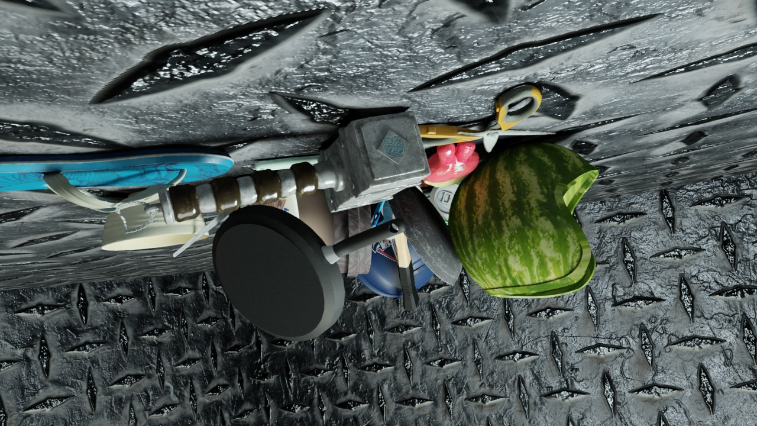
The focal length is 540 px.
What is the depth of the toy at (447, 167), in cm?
82.6
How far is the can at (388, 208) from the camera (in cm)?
114.0
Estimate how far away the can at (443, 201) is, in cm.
119.4
